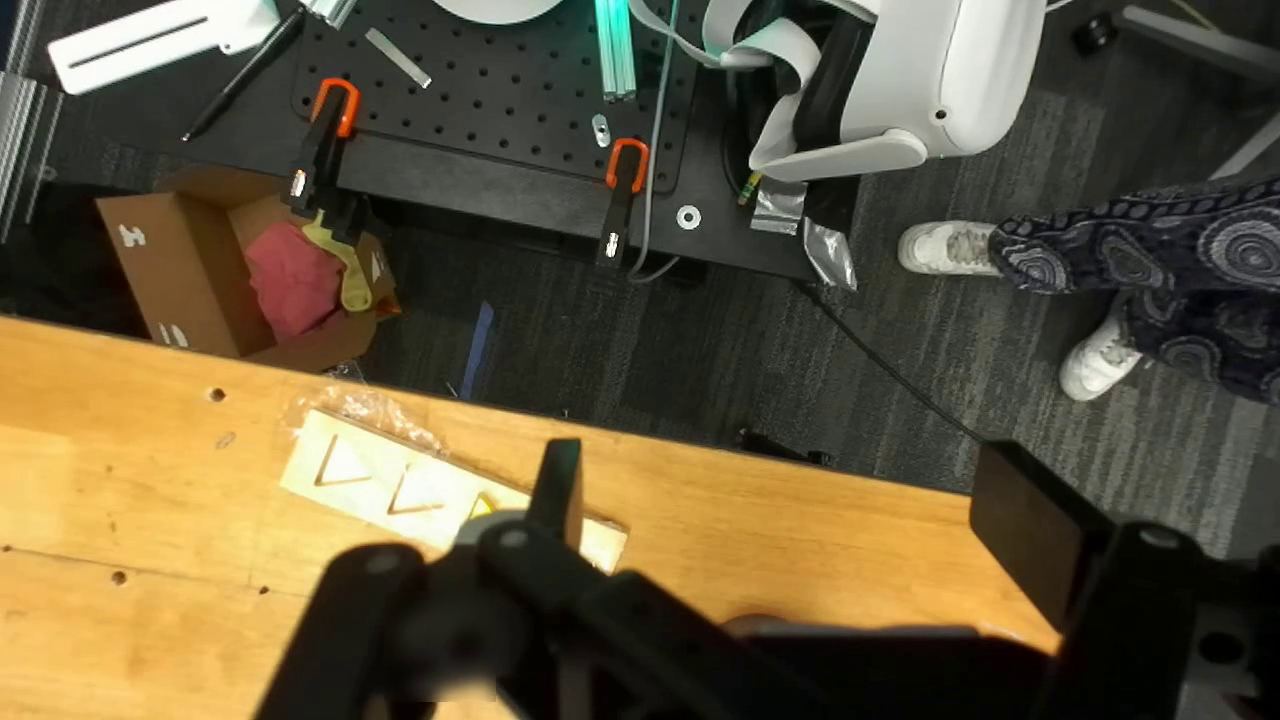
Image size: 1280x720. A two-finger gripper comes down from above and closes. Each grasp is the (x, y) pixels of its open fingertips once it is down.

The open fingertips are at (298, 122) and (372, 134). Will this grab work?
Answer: Yes

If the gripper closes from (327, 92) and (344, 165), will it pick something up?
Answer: No

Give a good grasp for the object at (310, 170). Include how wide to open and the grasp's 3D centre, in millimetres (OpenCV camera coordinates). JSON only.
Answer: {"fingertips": [[281, 153], [360, 172]], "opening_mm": 62, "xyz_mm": [-250, -156, 570]}

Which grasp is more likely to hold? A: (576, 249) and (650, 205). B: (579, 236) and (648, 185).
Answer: A

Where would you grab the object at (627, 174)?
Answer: [[596, 201], [646, 206]]

